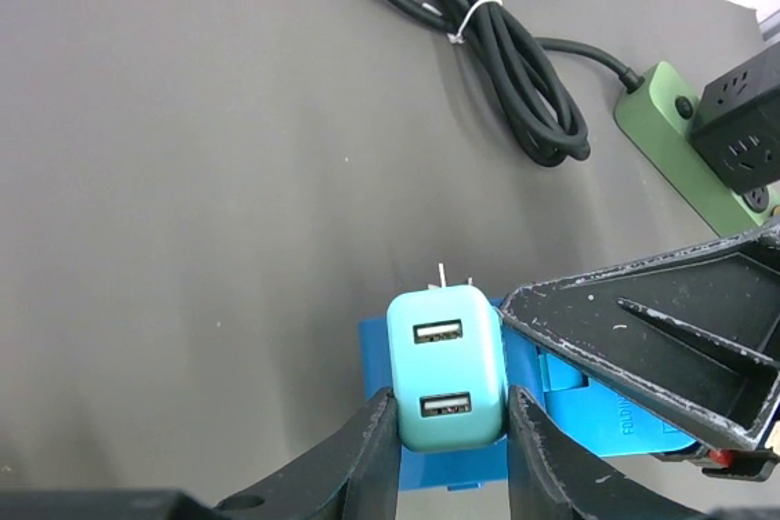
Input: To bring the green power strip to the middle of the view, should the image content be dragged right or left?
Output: left
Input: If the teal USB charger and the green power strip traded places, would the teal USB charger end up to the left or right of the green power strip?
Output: right
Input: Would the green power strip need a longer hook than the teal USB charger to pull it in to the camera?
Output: yes
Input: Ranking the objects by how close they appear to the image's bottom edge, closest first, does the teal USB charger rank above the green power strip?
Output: yes
